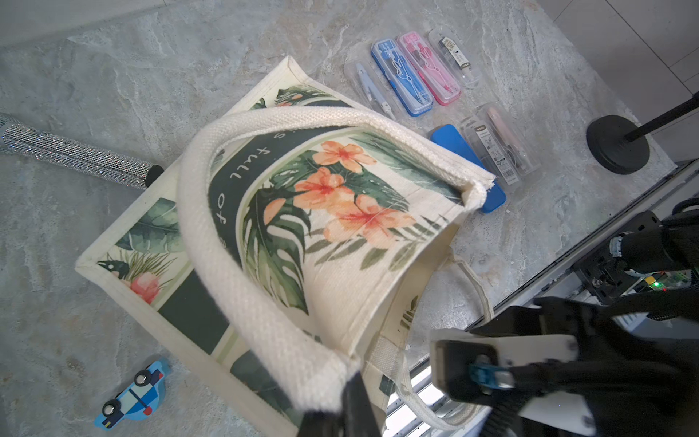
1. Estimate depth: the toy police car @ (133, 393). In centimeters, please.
Approximately 27.0 cm.
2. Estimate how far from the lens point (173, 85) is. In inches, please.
15.5 in.
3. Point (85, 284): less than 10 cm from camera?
nope
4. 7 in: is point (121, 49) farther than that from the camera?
yep
